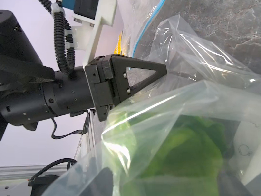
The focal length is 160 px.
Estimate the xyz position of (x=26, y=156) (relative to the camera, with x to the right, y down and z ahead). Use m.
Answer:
(-0.393, 0.208, 0.761)

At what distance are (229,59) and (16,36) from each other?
0.22m

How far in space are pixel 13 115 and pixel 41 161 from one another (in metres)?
0.66

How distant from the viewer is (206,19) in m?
0.20

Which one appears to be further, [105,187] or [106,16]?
[106,16]

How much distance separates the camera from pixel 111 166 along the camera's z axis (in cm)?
15.5

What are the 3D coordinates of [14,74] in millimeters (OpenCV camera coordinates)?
(-110, -22, 186)

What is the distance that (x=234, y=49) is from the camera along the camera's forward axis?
6.17 inches

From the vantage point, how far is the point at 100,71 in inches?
7.97

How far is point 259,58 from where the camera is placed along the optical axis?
0.13m

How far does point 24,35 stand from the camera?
194 millimetres

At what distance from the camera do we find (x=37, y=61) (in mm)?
212

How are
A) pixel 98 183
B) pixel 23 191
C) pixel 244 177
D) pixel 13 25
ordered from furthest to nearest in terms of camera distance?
1. pixel 23 191
2. pixel 13 25
3. pixel 244 177
4. pixel 98 183

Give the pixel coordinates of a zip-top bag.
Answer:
(207, 63)

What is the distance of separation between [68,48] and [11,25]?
0.163 ft

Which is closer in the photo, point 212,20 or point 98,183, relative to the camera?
point 98,183

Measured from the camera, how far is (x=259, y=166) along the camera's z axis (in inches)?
4.79

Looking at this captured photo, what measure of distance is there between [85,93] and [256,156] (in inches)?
7.43
